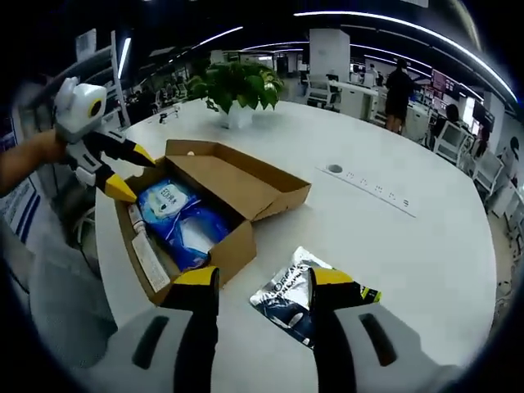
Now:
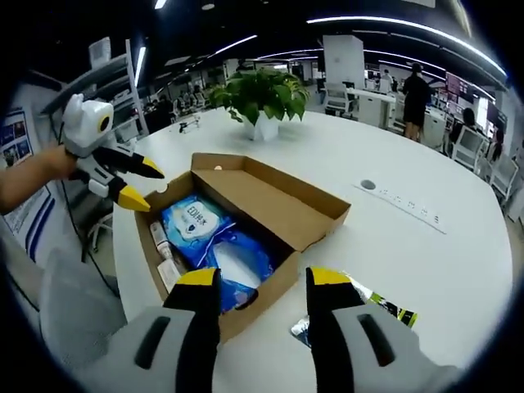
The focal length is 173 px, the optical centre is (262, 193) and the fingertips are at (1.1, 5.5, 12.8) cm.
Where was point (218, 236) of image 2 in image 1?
[185, 212]
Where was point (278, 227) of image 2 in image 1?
[237, 202]
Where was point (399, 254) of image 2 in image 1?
[361, 232]
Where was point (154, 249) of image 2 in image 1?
[130, 227]
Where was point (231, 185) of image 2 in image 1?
[201, 168]
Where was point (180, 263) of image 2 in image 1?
[153, 239]
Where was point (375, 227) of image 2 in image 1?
[337, 206]
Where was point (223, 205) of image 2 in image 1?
[192, 185]
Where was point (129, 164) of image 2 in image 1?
[120, 150]
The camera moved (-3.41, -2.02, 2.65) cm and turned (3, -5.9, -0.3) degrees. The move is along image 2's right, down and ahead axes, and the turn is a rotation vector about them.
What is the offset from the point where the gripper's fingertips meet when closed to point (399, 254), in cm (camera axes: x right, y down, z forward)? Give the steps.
Match in image 1: (361, 232)
Lens distortion: too large to triangulate
Depth by eye ≈ 22.2 cm
Right of the camera ≈ 24.4 cm
Down from the camera ≈ 10.8 cm
From the fingertips = (right, down, depth) − fingertips = (24.4, 10.8, 22.2) − (1.1, 5.5, 12.8) = (23.3, 5.3, 9.4) cm
Between the fingers? no
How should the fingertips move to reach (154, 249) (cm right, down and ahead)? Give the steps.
Match in image 1: (130, 227)
Lens distortion: too large to triangulate
Depth by eye ≈ 25.3 cm
Right of the camera ≈ -19.3 cm
Down from the camera ≈ 10.0 cm
From the fingertips = (right, down, depth) − fingertips = (-19.3, 10.0, 25.3) − (1.1, 5.5, 12.8) = (-20.4, 4.5, 12.5) cm
Between the fingers? no
